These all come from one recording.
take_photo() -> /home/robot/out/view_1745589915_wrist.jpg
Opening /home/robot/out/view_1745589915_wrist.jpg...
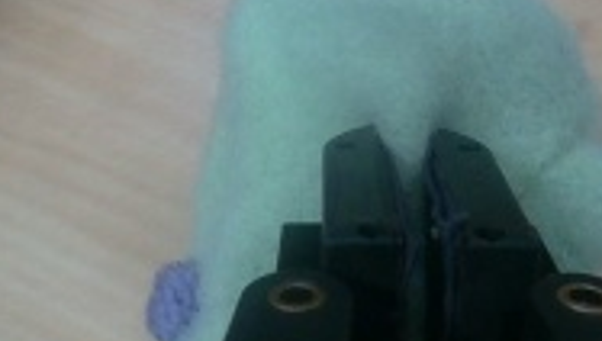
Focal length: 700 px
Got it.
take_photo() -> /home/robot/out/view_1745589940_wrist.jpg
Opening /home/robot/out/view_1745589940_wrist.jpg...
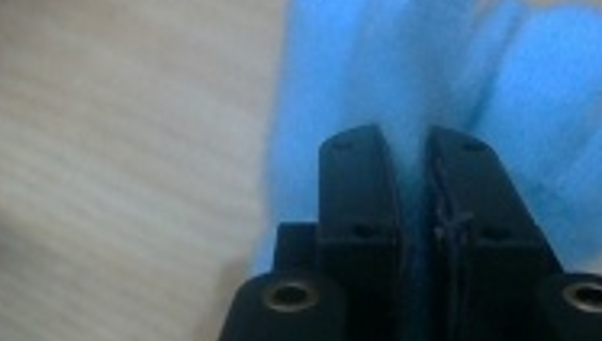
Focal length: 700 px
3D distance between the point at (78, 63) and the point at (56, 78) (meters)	0.010
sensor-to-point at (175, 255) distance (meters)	0.223
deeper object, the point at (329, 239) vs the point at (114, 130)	point at (114, 130)
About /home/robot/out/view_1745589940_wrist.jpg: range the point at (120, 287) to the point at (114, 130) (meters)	0.060
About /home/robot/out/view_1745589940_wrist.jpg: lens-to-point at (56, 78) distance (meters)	0.267
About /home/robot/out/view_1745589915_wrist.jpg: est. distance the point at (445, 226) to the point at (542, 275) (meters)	0.012
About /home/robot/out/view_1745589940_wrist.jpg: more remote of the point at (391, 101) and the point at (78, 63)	point at (78, 63)
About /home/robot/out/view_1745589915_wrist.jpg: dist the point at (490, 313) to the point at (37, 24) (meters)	0.217
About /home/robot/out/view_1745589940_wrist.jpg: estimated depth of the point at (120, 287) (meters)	0.221
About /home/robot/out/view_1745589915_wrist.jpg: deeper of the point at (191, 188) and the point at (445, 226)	point at (191, 188)
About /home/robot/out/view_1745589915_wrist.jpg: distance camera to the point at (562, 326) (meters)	0.066
